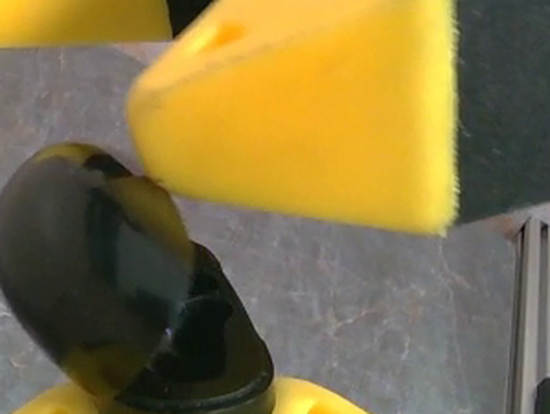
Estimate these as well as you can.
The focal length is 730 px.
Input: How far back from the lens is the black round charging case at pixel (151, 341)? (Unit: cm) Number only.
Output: 7.4
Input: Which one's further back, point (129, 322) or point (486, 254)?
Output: point (486, 254)
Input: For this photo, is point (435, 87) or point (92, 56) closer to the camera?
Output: point (435, 87)
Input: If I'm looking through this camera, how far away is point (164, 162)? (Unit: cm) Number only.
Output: 8.7
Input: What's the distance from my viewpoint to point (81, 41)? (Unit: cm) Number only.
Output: 16.2
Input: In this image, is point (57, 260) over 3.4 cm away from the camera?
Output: Yep
